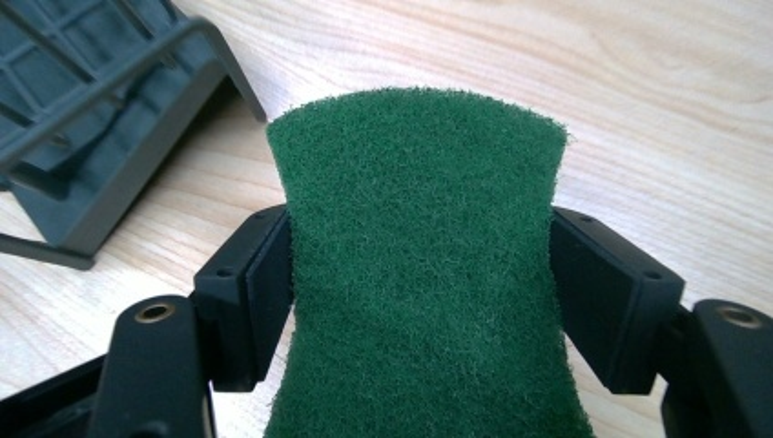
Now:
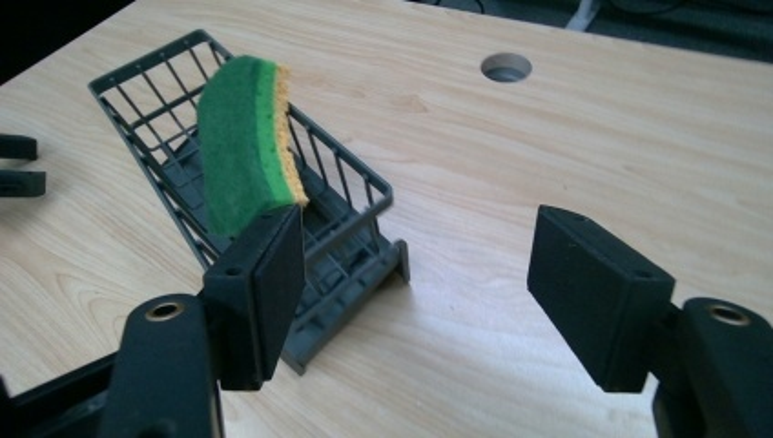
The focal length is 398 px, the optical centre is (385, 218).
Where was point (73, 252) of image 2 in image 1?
out of view
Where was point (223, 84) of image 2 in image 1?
out of view
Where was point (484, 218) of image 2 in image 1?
[395, 18]
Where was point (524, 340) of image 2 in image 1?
hidden
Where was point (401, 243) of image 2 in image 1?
[210, 30]
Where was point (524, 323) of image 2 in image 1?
hidden
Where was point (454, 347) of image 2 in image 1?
hidden
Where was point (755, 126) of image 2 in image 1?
out of view
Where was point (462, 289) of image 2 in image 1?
hidden
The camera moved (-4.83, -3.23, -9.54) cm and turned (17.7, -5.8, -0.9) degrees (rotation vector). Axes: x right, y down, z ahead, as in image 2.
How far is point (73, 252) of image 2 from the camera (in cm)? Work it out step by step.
Same point in image 1: out of view, so can't triangulate
Estimated depth ≈ 32.4 cm
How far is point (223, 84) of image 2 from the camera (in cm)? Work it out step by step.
Same point in image 1: out of view, so can't triangulate
Estimated depth ≈ 22.9 cm
